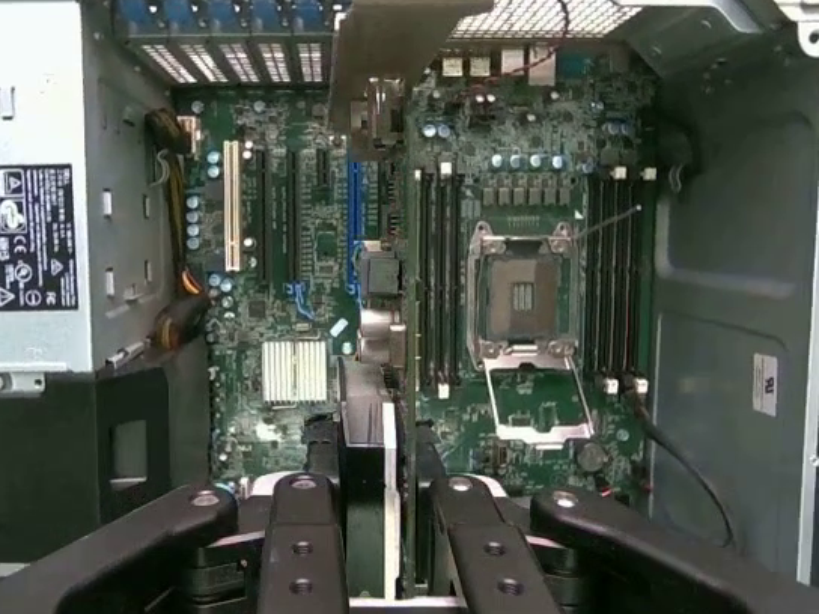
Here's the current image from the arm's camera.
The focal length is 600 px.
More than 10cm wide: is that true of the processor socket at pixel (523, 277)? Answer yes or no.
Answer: no
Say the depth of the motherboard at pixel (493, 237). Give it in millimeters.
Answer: 403mm
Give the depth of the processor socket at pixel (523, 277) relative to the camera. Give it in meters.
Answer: 0.41m
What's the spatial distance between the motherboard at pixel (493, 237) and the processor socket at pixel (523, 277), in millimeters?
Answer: 35mm
